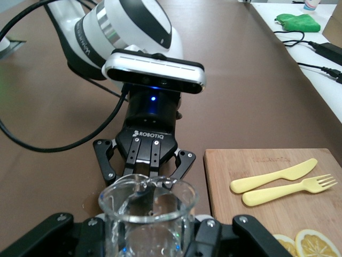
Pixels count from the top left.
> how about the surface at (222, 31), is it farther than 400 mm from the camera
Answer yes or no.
Yes.
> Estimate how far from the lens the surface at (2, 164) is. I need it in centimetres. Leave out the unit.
37.6
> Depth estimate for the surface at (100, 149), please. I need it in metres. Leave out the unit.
0.235
